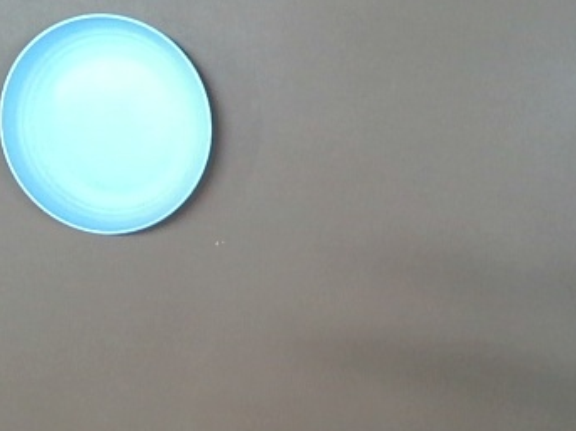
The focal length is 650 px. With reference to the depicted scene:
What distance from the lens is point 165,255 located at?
642mm

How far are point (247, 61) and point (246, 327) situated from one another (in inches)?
10.17

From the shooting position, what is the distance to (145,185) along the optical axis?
62.6 cm

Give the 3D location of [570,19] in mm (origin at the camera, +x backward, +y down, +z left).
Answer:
(-606, -176, -254)

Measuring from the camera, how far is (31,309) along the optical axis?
65.2 cm

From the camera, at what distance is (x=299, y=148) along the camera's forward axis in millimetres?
626

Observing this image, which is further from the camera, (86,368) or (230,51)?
(86,368)

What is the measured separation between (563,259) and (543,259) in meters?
0.019

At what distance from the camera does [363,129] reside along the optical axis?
62.2cm

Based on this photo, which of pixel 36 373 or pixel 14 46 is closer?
pixel 14 46

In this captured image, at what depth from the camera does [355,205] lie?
0.631 m

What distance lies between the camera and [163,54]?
60.5 cm

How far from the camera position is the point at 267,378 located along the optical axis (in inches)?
25.82

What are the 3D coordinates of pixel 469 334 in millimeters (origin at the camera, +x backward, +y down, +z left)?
(-645, 119, -180)

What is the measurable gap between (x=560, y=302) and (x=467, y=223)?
0.401ft

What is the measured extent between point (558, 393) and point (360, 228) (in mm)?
264

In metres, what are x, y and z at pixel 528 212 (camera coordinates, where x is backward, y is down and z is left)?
(-0.628, -0.002, -0.229)

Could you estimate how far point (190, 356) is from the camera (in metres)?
0.654

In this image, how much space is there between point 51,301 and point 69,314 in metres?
0.023

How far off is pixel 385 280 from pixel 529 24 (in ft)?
0.881
